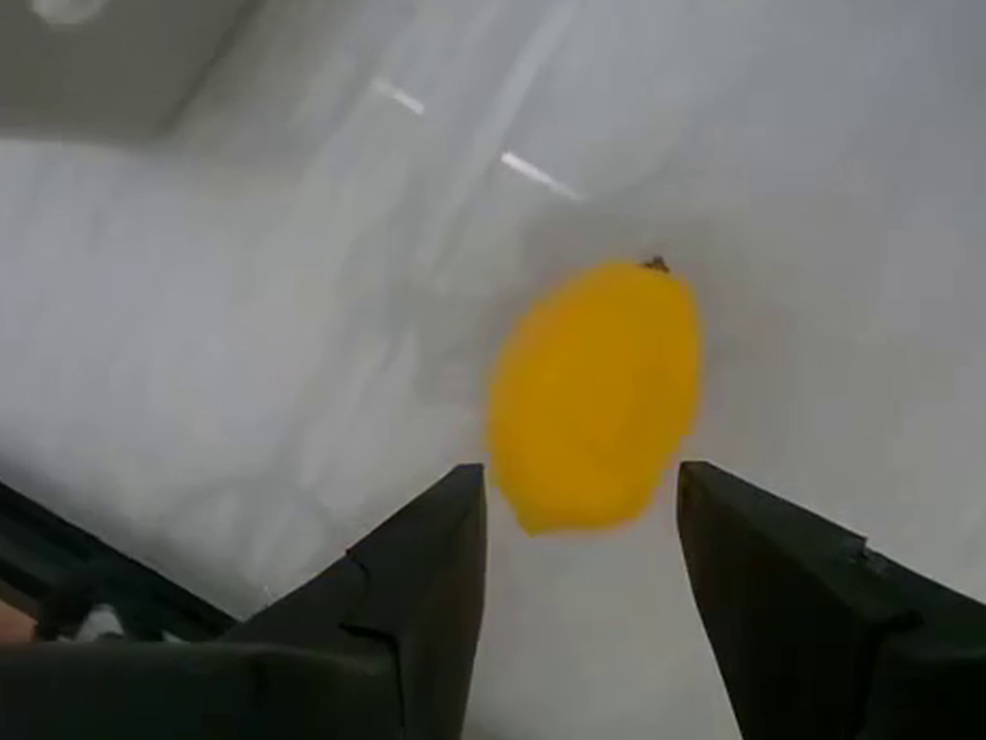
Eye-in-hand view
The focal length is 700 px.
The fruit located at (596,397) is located 5.3 cm from the end effector's fingertips.
